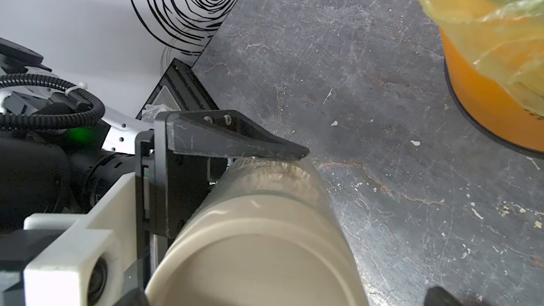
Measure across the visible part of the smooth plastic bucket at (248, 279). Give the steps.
Real size ≈ 6.6 cm
Edge pixels: (151, 279), (359, 279)
Size in pixels = 359 - 151 = 208 px
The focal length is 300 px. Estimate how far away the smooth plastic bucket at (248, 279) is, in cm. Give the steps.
Distance = focal length * real size / size in pixels = 300 * 6.6 / 208 = 9.5 cm
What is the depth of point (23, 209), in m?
0.18
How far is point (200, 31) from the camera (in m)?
0.72
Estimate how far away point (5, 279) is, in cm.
10.5
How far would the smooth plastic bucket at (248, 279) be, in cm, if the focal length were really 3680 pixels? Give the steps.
Distance = focal length * real size / size in pixels = 3680 * 6.6 / 208 = 116.8 cm
